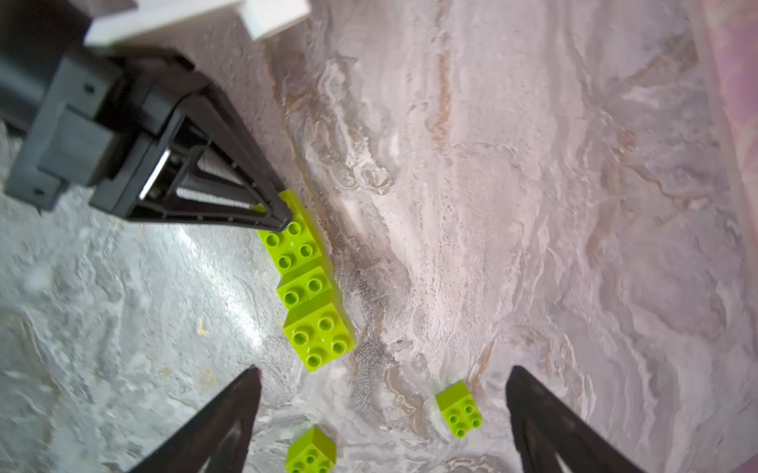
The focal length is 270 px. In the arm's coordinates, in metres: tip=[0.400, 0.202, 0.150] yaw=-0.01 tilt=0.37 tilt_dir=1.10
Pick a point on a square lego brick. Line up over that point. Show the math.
Square lego brick: at (319, 330)
Spot straight below the gripper: (353, 271)
Gap right in the picture ≈ -0.025 m
Gap up in the picture ≈ -0.012 m
Picture right, in the arm's axes = (cos(yaw), sin(yaw)) = (cos(-0.01), sin(-0.01)) = (1.000, -0.010)
Picture up, in the arm's axes = (-sin(yaw), cos(yaw)) = (0.010, 1.000)
Move = gap right × picture right + gap up × picture up = -0.025 × (1.000, -0.010) + (-0.012) × (0.010, 1.000) = (-0.025, -0.012) m
Goal = tip + move = (0.400, 0.202) + (-0.025, -0.012) = (0.375, 0.190) m
Distance to move = √((-0.025)² + (-0.012)²) = 0.028 m
Lined up before the move (within 0.02 m)? 0.028 ≥ 0.02, so no
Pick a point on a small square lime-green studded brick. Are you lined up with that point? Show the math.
Small square lime-green studded brick: at (462, 414)
Spot straight below the gripper: (353, 271)
Gap right in the picture ≈ 0.097 m
Gap up in the picture ≈ -0.125 m
Picture right, in the arm's axes = (cos(yaw), sin(yaw)) = (cos(-0.01), sin(-0.01)) = (1.000, -0.010)
Picture up, in the arm's axes = (-sin(yaw), cos(yaw)) = (0.010, 1.000)
Move = gap right × picture right + gap up × picture up = 0.097 × (1.000, -0.010) + (-0.125) × (0.010, 1.000) = (0.096, -0.126) m
Goal = tip + move = (0.400, 0.202) + (0.096, -0.126) = (0.496, 0.076) m
Distance to move = √(0.096² + (-0.126)²) = 0.158 m
Lined up (within 0.02 m)? 0.158 ≥ 0.02, so no
